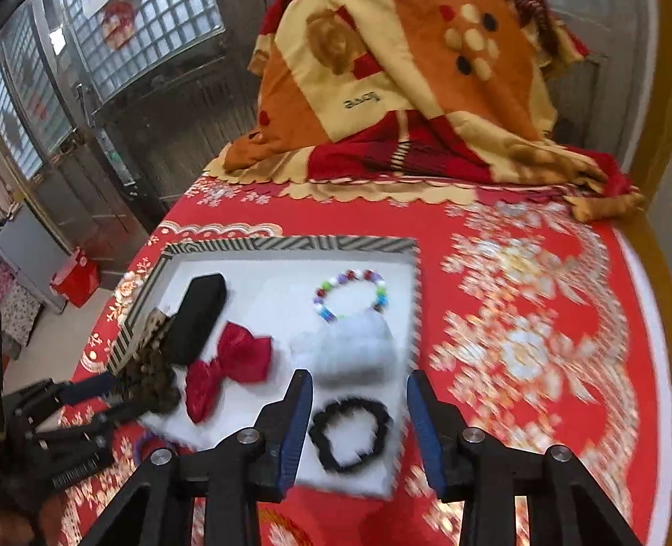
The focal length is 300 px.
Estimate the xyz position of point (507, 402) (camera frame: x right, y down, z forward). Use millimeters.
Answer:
(142, 105, 201)

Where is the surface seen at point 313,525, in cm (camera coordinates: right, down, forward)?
(-2.1, 19.4, 17.0)

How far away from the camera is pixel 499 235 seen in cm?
31.4

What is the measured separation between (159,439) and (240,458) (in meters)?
0.261

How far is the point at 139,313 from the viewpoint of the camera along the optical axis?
322 millimetres

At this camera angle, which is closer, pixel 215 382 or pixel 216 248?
pixel 215 382

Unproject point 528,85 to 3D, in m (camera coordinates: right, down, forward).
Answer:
(0.319, -0.338, 0.361)

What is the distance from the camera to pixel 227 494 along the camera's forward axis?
0.053 m

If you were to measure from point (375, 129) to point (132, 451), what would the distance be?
21.81 inches

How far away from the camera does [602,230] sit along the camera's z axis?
0.286 metres

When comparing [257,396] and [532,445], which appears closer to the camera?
[532,445]

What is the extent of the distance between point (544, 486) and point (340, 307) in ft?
0.812

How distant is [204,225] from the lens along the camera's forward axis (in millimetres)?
448

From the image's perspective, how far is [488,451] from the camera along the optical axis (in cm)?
6.2

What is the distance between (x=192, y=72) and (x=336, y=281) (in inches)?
30.18

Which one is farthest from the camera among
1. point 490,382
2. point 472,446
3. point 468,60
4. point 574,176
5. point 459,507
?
point 468,60

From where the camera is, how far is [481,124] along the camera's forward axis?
354mm

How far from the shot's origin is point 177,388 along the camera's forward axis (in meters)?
0.254

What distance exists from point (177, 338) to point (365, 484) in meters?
0.227

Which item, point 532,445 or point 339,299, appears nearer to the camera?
point 532,445

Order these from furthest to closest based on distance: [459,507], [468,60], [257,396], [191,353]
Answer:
[468,60] → [191,353] → [257,396] → [459,507]

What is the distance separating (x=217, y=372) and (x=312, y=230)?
0.208 metres

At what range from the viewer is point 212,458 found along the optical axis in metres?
0.064
